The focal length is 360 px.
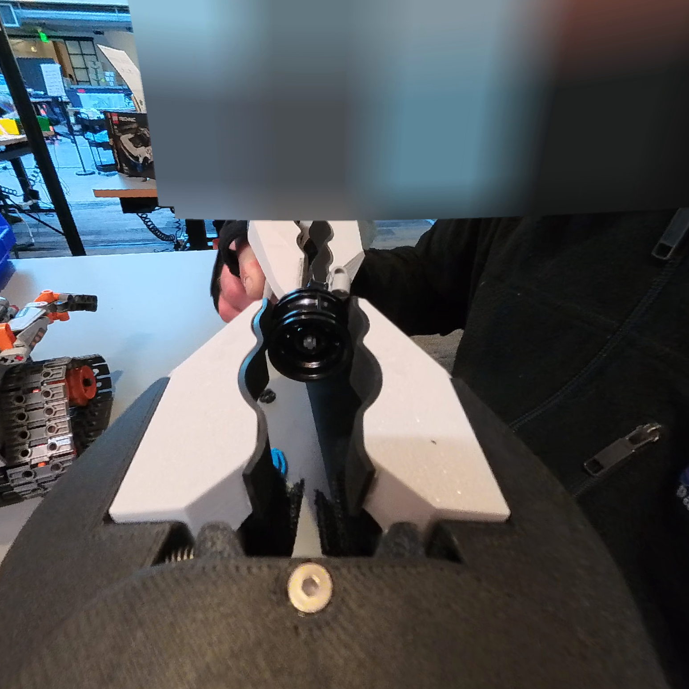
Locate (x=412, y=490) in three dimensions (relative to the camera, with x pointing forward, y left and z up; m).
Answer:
(0.067, -0.012, -0.027)

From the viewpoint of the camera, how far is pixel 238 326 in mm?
111

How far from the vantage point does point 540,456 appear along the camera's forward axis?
0.233 meters

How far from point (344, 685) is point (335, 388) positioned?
0.938ft

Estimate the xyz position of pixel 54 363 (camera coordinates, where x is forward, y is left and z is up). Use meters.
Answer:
(0.236, 0.206, -0.013)

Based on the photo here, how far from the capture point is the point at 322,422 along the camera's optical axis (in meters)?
0.296

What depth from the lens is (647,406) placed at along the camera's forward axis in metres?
0.189

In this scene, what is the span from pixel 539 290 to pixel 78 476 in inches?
11.14

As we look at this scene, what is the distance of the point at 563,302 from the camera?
246mm

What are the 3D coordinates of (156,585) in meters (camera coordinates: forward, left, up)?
(0.048, 0.026, -0.033)

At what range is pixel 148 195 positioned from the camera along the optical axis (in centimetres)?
143.0

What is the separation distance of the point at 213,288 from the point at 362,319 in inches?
7.25

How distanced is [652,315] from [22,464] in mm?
376

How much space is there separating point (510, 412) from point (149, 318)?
41.1 cm

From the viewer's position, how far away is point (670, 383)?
18.3 cm

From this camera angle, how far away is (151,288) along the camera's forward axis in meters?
0.500

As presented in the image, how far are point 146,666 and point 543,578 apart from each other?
5.6cm

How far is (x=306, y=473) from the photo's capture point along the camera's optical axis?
27.2cm
